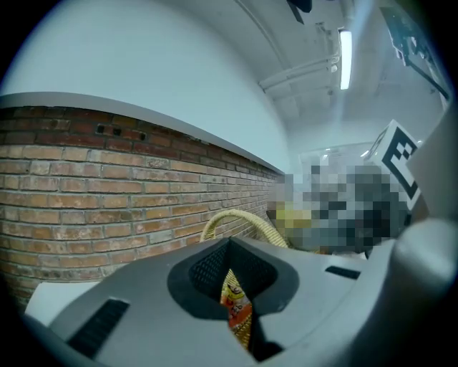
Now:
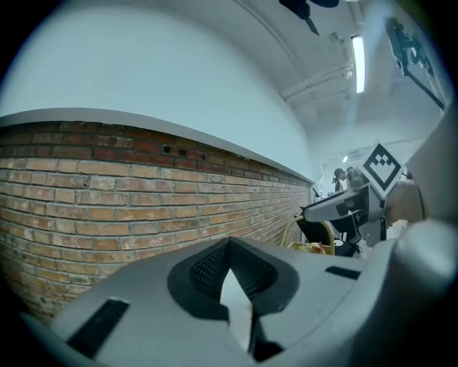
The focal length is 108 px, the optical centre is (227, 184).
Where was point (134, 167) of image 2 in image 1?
[67, 149]
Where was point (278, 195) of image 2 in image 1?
[246, 188]
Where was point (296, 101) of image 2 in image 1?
[276, 93]
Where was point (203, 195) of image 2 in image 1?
[138, 182]
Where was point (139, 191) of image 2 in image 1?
[69, 175]
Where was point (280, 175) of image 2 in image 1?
[251, 167]
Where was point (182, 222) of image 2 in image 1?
[111, 213]
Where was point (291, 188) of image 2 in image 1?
[265, 182]
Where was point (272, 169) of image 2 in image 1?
[240, 158]
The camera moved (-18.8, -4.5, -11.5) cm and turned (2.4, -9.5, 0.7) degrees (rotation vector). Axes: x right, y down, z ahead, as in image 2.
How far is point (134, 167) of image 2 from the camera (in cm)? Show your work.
Match in image 1: (67, 149)
Lens distortion: too large to triangulate
Estimated depth ≈ 36.4 cm
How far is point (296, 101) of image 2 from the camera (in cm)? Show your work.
Match in image 1: (276, 93)
Lens distortion: too large to triangulate
Estimated depth ≈ 179.5 cm
